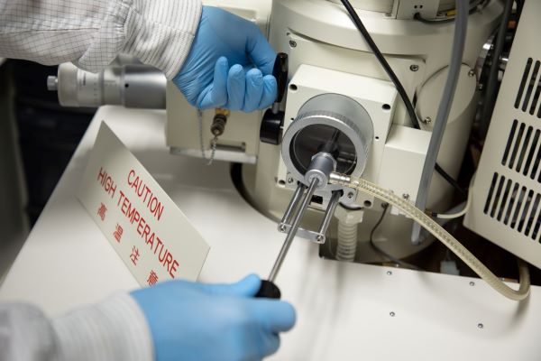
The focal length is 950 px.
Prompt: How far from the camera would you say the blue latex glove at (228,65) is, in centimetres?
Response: Roughly 98.0 centimetres from the viewpoint.

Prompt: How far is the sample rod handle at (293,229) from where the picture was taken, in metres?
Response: 0.836 metres, roughly.

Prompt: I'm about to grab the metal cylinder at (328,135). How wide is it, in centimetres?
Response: Approximately 7.9 centimetres.

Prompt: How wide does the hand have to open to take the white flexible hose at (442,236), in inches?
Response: About 0.4 inches.

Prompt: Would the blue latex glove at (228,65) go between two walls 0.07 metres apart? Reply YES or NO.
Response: NO

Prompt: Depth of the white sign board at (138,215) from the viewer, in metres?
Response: About 0.957 metres.

